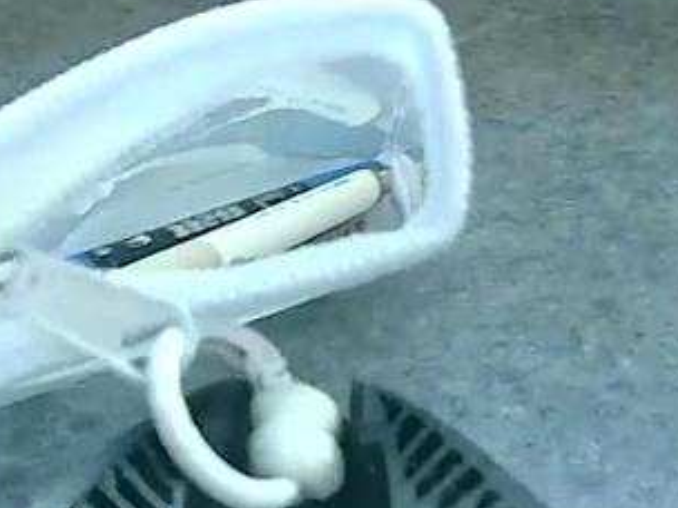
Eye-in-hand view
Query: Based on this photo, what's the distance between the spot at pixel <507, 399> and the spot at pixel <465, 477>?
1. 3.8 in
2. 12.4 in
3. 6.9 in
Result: 3
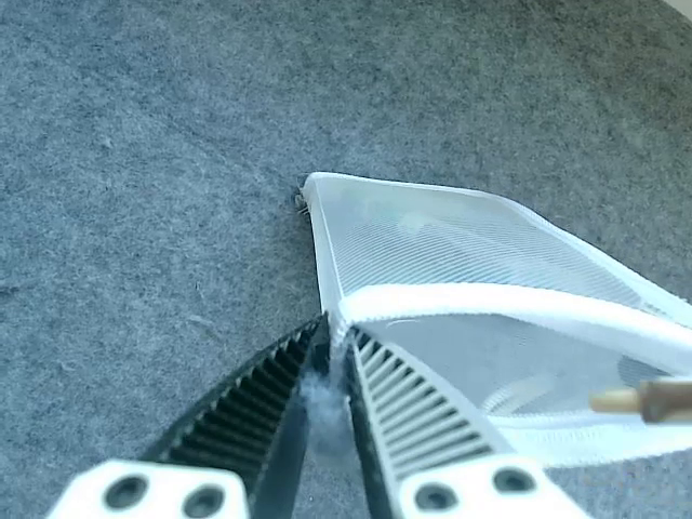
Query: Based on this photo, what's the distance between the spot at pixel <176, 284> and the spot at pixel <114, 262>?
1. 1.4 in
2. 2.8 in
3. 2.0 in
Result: 1
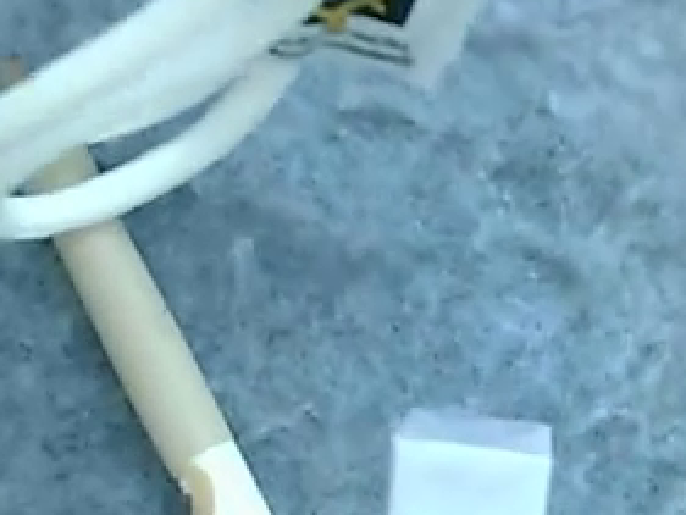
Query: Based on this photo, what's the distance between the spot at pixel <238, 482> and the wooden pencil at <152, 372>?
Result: 0.8 in
